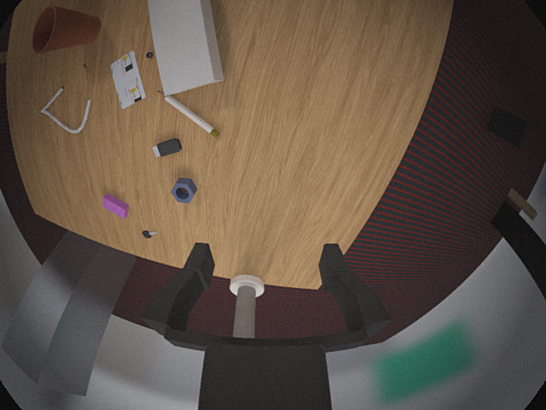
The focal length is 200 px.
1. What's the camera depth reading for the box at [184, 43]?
Maybe 16.3 centimetres.
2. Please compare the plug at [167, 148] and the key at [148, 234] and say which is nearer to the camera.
That would be the plug.
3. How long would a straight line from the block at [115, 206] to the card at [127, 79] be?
I'd say 25.4 centimetres.
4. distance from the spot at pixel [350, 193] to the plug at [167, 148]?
Straight line: 32.1 centimetres.
